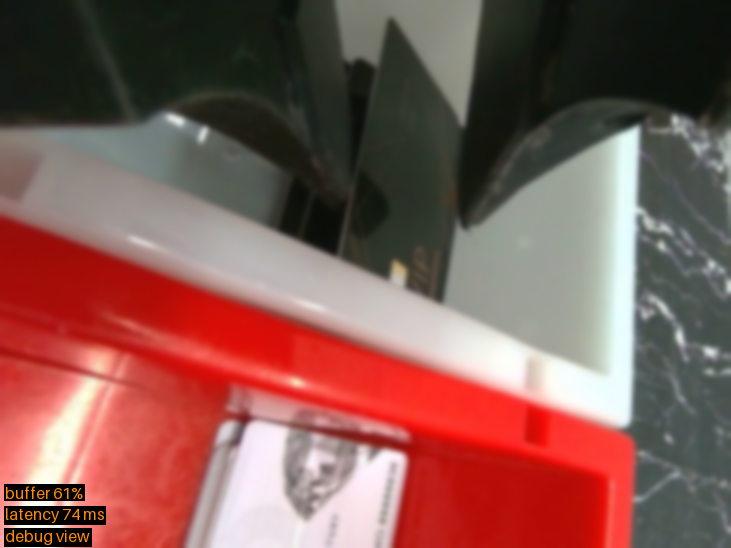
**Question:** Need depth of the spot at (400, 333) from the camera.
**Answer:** 7.8cm

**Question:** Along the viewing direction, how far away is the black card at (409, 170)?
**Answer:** 15.2cm

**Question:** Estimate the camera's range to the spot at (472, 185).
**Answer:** 12.2cm

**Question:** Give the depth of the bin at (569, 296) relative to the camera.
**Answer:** 12.1cm

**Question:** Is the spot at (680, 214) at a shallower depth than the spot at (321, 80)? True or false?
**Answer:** False

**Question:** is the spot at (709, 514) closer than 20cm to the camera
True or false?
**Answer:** False

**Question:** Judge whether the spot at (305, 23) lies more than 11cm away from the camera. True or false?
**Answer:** False

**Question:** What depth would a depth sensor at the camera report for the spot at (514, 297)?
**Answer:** 13.7cm

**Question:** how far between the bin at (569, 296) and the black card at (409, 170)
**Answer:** 6.2cm

